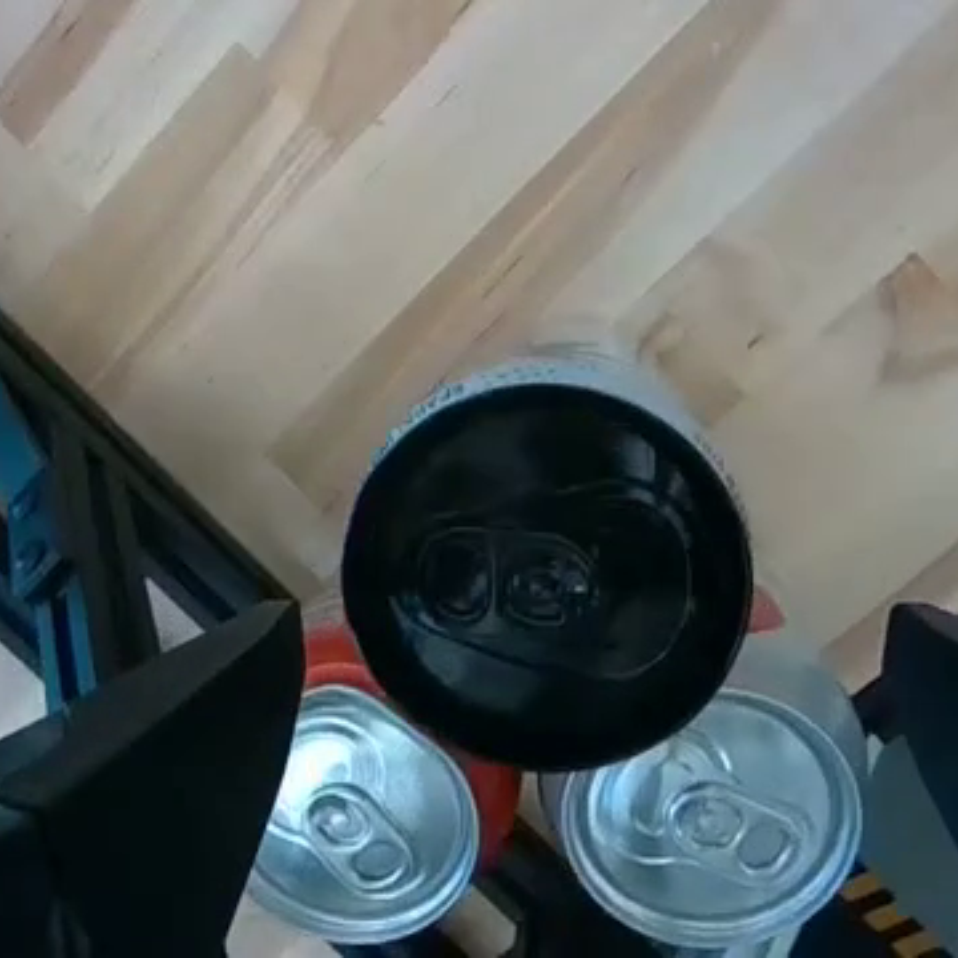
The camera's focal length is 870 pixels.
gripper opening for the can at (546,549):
5.4 centimetres
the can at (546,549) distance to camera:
11.4 centimetres
